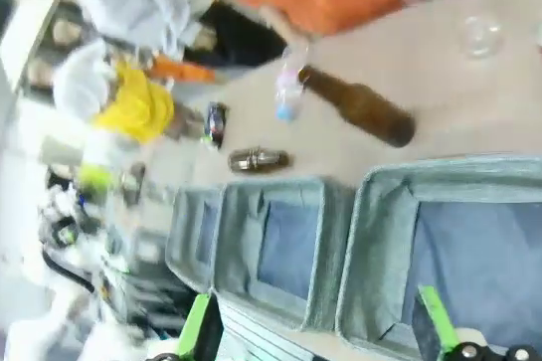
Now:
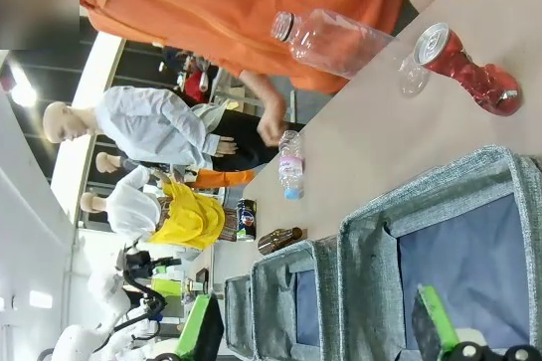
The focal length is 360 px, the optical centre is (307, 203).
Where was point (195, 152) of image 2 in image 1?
[170, 38]
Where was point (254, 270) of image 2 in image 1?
[226, 191]
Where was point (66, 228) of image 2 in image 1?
[5, 95]
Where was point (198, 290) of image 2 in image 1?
[131, 187]
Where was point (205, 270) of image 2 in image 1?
[142, 165]
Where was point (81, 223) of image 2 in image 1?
[22, 91]
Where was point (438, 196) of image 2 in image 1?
[488, 176]
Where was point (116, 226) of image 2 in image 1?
[63, 103]
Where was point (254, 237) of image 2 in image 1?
[218, 145]
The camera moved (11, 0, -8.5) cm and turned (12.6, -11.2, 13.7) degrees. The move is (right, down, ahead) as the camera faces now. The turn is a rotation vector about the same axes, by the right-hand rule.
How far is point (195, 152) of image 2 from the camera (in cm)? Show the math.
In image 1: (170, 38)
Lens distortion: too large to triangulate
Depth ≈ 143.6 cm
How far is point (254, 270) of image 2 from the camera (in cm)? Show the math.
In image 1: (226, 191)
Lens distortion: small
Corrected for the turn = (226, 191) rotated by (-12.6, 11.2, -13.7) degrees = (305, 281)
Shift in x = 305 − 254 = 51 px
Pixels from centre = 305 − 307 = -2 px
Depth = (focal length × move right − pixels from centre × move ahead) ÷ shift = (360 × 11 − (-2) × (-8.5)) ÷ 51 = (3960 − 17) ÷ 51 = 3943 ÷ 51 = 77.3 cm
